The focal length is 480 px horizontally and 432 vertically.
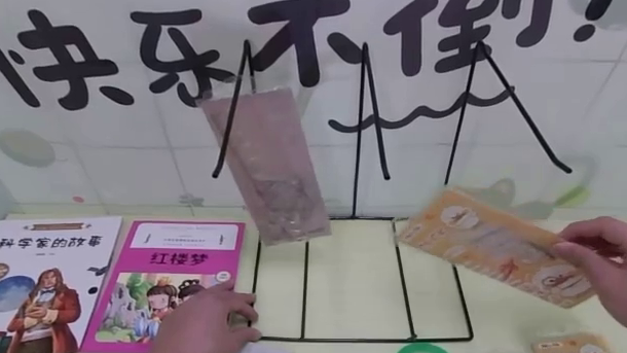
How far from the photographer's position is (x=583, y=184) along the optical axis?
625 millimetres

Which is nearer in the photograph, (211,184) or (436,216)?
(436,216)

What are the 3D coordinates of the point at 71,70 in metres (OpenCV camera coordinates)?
(-0.242, -0.115, 0.502)

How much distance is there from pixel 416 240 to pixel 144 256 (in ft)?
1.158

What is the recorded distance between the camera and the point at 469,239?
42.3cm

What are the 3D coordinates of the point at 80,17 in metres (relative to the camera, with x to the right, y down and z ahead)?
(-0.209, -0.156, 0.459)

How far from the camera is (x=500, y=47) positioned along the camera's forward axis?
491mm

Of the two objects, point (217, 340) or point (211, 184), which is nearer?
point (217, 340)

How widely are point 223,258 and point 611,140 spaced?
0.493 meters

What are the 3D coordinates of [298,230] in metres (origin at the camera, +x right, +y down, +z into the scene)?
(-0.018, 0.071, 0.558)

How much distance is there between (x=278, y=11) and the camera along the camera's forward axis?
46.1 centimetres

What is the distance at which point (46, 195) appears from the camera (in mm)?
650

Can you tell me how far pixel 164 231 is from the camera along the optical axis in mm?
631

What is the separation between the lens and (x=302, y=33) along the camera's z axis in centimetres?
48.2

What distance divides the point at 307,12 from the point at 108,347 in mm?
428

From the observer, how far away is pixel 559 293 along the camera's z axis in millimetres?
455

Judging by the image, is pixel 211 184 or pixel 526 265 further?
pixel 211 184

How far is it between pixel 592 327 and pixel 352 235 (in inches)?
12.05

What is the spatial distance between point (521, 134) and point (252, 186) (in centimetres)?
32.5

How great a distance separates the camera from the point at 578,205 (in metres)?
0.647

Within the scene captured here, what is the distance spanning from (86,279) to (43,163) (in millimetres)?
172
